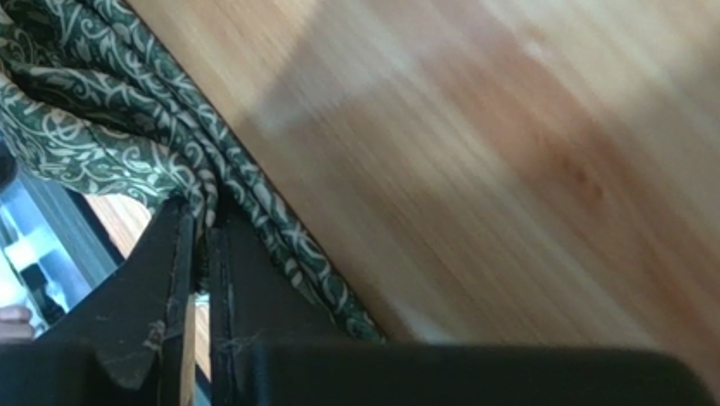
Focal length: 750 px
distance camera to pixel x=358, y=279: 128 mm
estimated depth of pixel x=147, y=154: 134 mm
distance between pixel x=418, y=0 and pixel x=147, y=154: 75 mm
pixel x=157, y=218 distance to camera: 128 mm
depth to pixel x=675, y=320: 76 mm
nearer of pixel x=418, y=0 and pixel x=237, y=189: pixel x=418, y=0
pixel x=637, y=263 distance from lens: 75 mm
